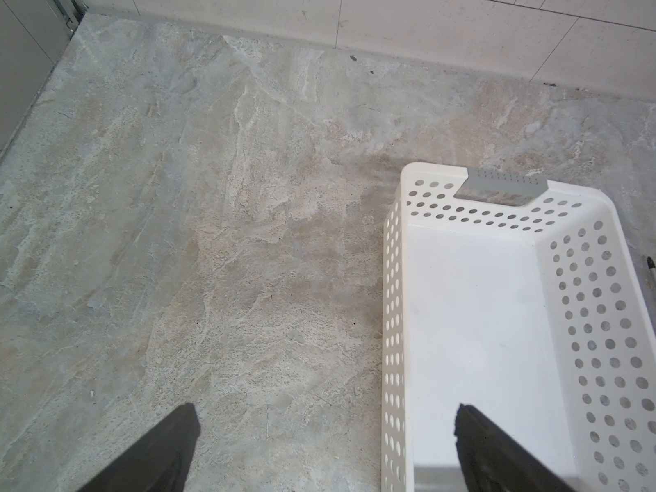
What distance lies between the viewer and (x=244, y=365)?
253mm

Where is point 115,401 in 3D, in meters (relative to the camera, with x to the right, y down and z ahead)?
(-0.185, 0.126, 0.232)

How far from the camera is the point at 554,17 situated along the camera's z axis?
1.295ft

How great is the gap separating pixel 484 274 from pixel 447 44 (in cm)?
33.7

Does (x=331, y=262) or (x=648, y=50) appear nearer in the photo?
(x=331, y=262)

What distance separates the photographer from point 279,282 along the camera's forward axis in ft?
0.935

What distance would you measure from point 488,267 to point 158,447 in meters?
0.338

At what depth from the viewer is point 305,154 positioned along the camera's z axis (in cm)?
34.7

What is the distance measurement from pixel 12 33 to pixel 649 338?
0.745 meters

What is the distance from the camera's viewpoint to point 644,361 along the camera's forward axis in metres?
0.223

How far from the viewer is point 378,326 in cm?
27.9

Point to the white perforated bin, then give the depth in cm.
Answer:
(583,319), 27.3 cm

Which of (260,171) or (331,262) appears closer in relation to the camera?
(331,262)

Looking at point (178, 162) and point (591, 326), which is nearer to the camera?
point (591, 326)

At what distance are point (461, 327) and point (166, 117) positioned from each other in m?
0.414

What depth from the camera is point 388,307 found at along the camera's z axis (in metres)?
0.257

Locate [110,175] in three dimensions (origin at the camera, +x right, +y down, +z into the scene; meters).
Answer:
(-0.244, -0.073, 0.310)

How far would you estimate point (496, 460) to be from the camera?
71 millimetres
